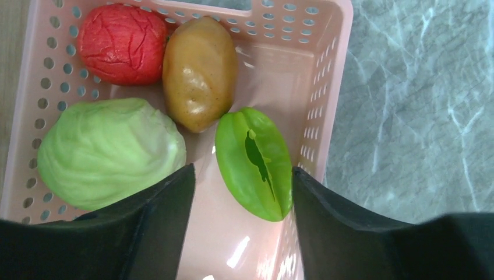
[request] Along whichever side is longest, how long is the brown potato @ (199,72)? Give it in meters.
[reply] 0.090 m
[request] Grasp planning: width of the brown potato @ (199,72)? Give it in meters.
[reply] 0.057 m
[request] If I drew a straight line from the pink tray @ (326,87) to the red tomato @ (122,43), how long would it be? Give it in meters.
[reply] 0.148 m
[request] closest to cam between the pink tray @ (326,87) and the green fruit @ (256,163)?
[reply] The pink tray
